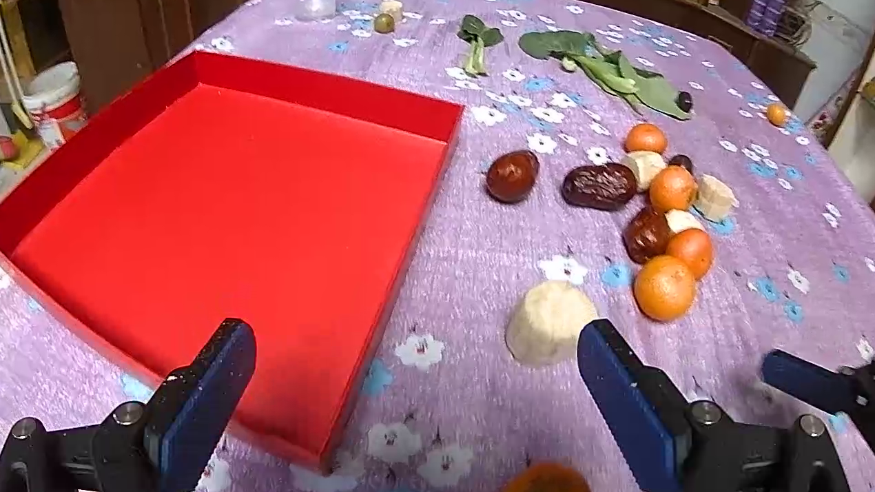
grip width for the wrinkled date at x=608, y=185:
3 centimetres
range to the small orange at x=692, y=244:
21 centimetres
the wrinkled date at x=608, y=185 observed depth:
25 centimetres
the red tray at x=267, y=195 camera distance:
24 centimetres
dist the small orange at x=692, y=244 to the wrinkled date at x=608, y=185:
7 centimetres
